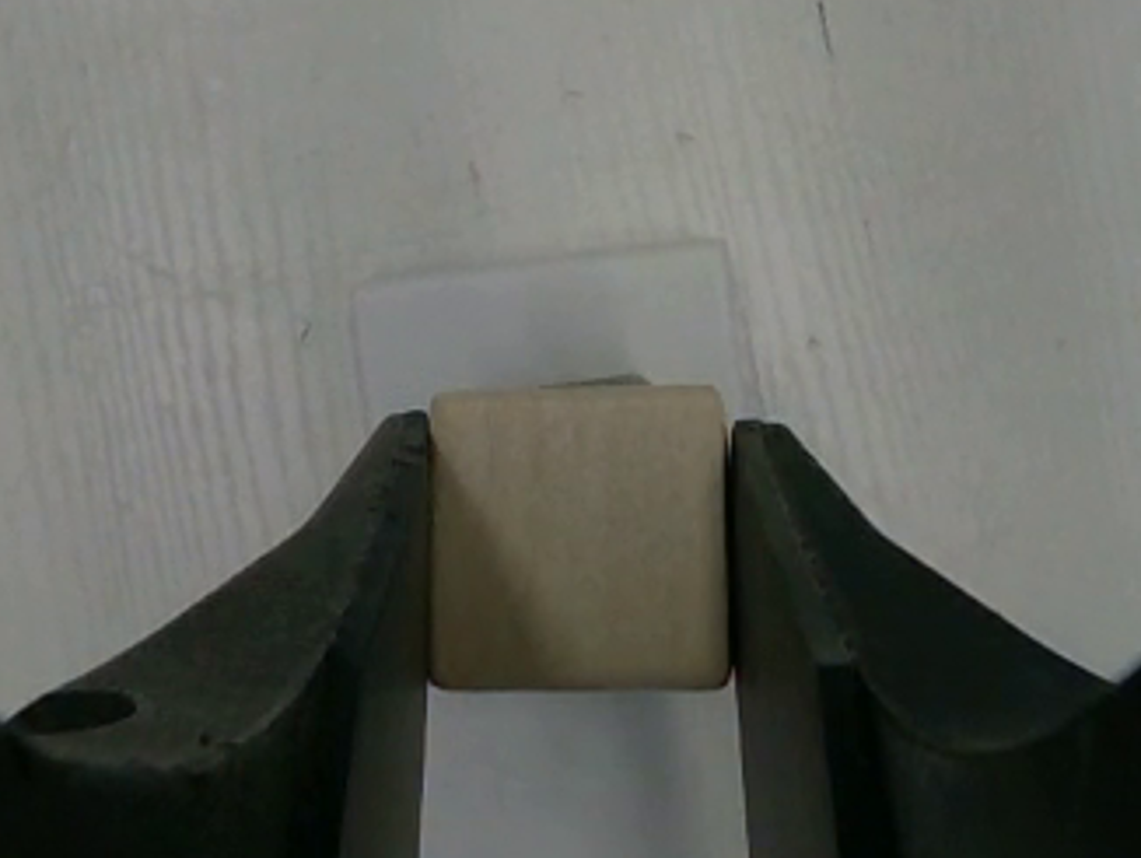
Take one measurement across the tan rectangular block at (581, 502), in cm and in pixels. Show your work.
True size ≈ 2.8 cm
Edges: (581, 390), (581, 688)
Size in pixels = 688 − 390 = 298 px
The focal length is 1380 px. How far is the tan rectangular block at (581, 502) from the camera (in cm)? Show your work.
Distance = focal length × true size / size in pixels = 1380 × 2.8 / 298 = 13.0 cm
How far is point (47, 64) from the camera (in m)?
0.220
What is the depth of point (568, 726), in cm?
22.4
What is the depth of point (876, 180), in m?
0.227
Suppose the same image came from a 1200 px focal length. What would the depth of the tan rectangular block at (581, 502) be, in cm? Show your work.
Distance = focal length × true size / size in pixels = 1200 × 2.8 / 298 = 11.3 cm
